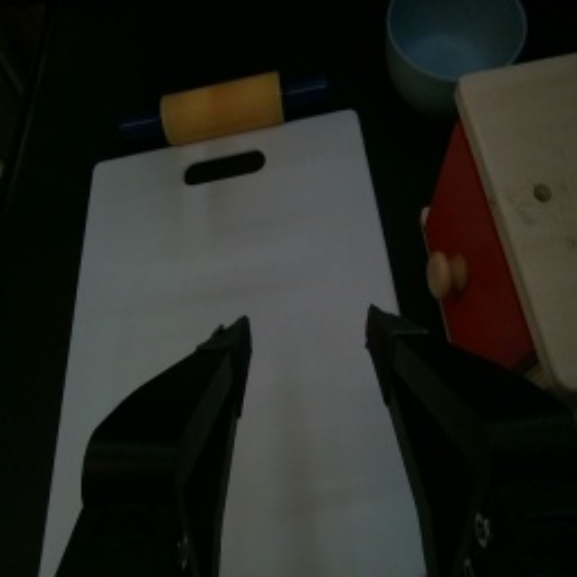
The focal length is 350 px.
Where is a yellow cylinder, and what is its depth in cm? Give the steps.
Pixel: (251, 102)
Edges: (164, 121), (281, 96)
Size in pixels = sqrt((281 - 164)^2 + (121 - 96)^2) = 120 px
Actual size: about 10.8 cm
Distance = focal length * actual size / size in pixels = 350 * 10.8 / 120 = 31.5 cm
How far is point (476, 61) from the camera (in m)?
0.34
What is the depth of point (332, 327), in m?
0.27
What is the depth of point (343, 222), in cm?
30.0
